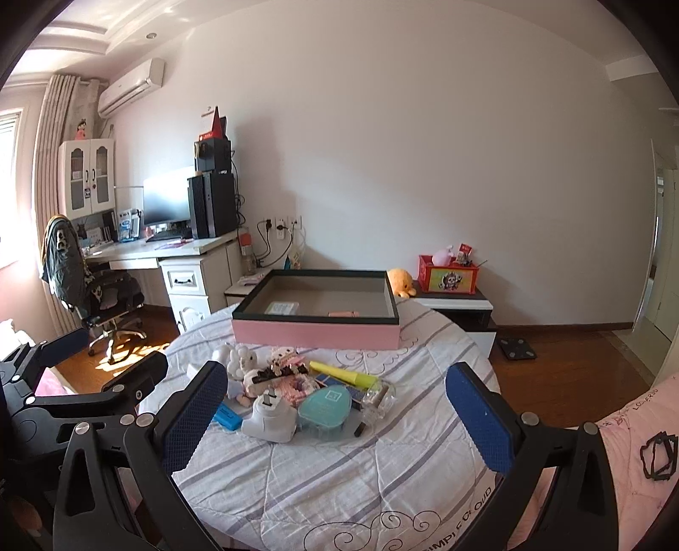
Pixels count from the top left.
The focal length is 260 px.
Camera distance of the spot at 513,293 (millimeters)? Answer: 1540 millimeters
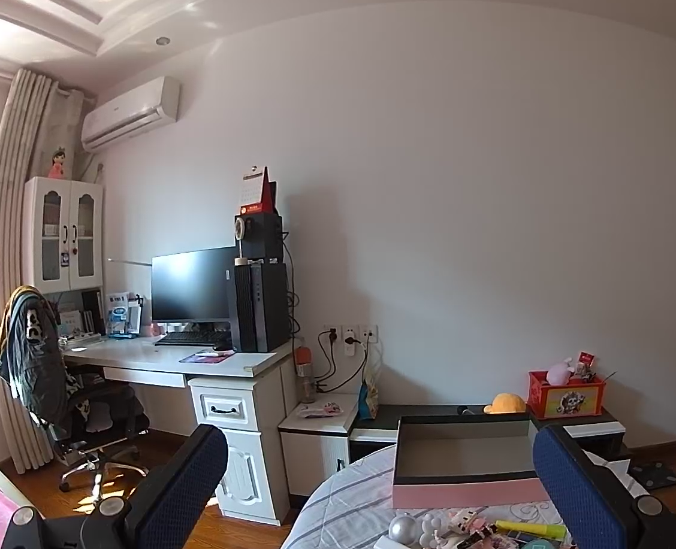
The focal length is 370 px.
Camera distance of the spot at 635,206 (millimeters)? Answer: 1404 millimeters
